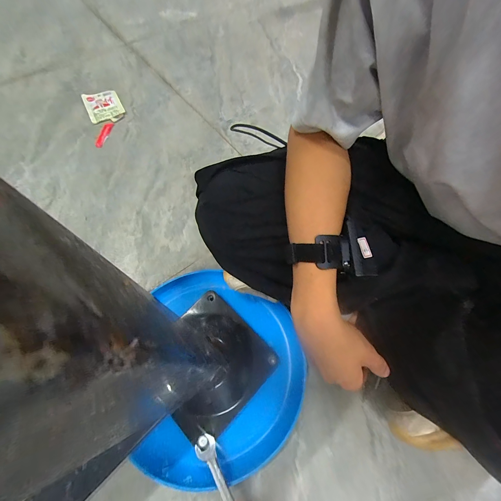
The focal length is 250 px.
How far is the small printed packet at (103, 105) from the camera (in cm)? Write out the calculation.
Endpoints: (86, 110), (122, 105)
True size ≈ 10.0 cm
Size in pixels = sqrt((122 - 86)^2 + (110 - 105)^2) = 36 px
Distance from the camera = focal length * true size / size in pixels = 250 * 10.0 / 36 = 69.4 cm
